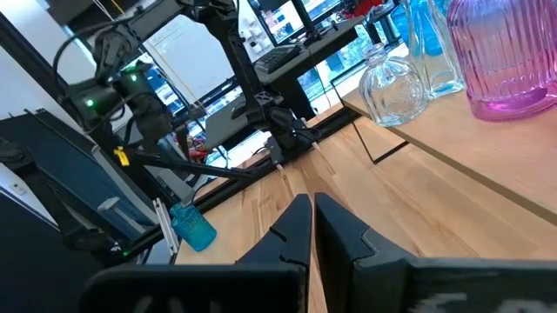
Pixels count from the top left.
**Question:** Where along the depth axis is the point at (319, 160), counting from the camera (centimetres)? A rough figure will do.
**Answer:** 66

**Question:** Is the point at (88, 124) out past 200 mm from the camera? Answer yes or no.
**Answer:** yes

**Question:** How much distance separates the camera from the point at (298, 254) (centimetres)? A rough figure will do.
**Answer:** 6

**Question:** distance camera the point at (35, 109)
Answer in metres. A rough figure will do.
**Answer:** 2.85

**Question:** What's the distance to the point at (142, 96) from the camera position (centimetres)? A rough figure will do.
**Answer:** 51

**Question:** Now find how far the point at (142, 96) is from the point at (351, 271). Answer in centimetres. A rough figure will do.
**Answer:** 54

